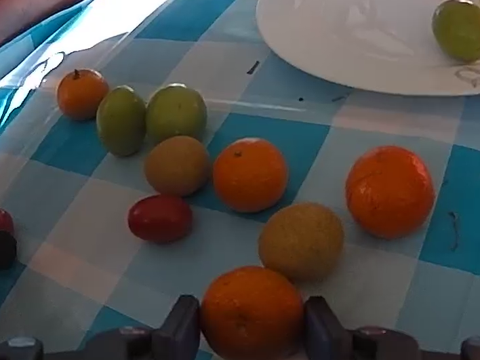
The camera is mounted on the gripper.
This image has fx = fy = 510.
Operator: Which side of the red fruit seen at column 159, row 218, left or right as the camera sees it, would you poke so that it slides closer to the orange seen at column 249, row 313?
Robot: Left
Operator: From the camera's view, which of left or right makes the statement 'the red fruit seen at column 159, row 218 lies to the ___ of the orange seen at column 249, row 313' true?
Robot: Left
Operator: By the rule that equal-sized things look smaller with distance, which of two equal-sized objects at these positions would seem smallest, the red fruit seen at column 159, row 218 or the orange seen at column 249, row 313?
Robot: The red fruit
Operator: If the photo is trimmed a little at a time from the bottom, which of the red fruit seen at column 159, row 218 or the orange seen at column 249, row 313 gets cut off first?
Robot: The orange
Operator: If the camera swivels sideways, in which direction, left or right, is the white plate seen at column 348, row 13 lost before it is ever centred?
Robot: Left
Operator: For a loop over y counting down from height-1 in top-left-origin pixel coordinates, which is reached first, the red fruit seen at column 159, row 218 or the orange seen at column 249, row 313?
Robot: The orange
